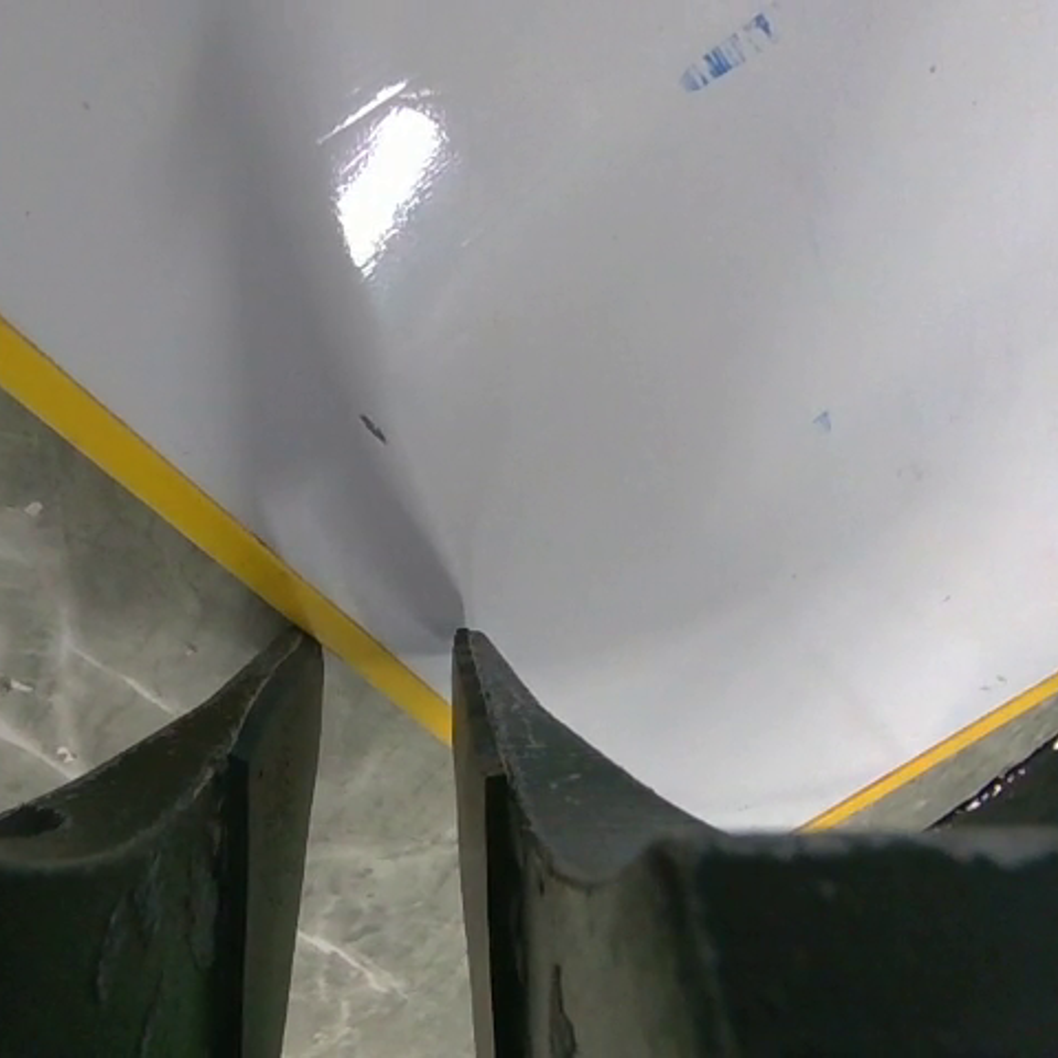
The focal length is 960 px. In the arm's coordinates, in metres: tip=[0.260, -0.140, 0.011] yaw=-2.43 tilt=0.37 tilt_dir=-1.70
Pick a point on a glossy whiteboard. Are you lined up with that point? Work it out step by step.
Glossy whiteboard: pixel (752, 351)
Where the gripper would land: (379, 634)
Error right in the picture ≈ 0.055 m
Error up in the picture ≈ 0.044 m
Picture right, in the arm's axes = (cos(yaw), sin(yaw)) = (cos(-2.43), sin(-2.43)) = (-0.757, -0.653)
Picture up, in the arm's axes = (-sin(yaw), cos(yaw)) = (0.653, -0.757)
Move = error right * picture right + error up * picture up = 0.055 * (-0.757, -0.653) + 0.044 * (0.653, -0.757) = (-0.013, -0.069) m
Target = tip + move = (0.260, -0.140) + (-0.013, -0.069) = (0.247, -0.209) m
Length of the move = sqrt((-0.013)^2 + (-0.069)^2) = 0.070 m
Lined up (within 0.02 m)? 0.070 >= 0.02, so no
